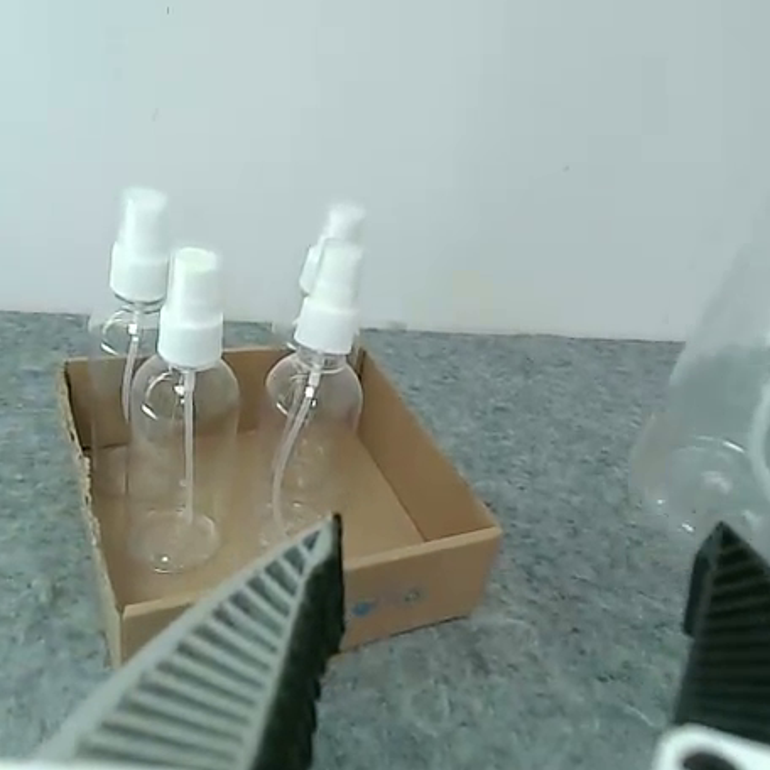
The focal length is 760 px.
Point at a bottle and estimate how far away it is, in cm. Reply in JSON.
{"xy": [183, 409], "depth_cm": 29.5}
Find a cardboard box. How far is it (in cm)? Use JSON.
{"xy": [412, 522], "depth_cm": 39.6}
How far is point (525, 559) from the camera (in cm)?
39.7
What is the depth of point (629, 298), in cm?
63.2
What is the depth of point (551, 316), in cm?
61.9
